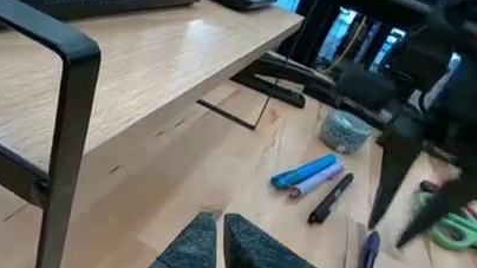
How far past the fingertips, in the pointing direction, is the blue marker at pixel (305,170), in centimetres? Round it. 30 cm forward.
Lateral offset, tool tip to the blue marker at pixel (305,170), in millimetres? About 120 mm right.
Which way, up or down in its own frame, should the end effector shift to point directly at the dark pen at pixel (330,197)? The gripper should go down.
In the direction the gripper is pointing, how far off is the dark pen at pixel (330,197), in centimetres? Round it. Looks like 27 cm.
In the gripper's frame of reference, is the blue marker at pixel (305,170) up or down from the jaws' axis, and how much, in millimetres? The gripper should go 96 mm down.
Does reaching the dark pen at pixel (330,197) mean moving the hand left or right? Confirmed: right.
